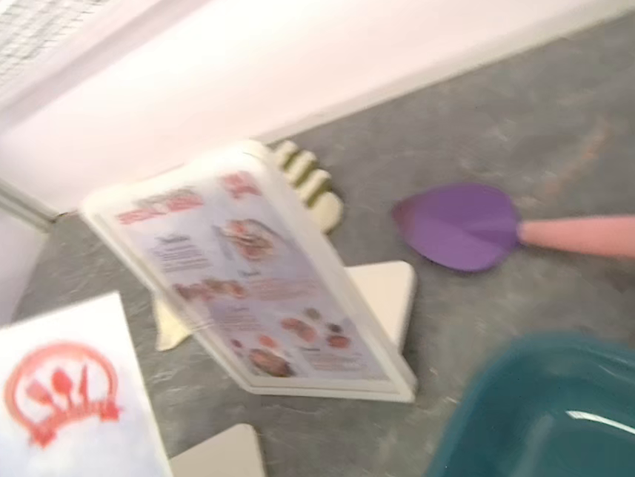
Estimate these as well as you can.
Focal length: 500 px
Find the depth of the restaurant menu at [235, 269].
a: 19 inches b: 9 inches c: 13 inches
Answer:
c
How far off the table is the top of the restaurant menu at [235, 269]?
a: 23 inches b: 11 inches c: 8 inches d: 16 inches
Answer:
c
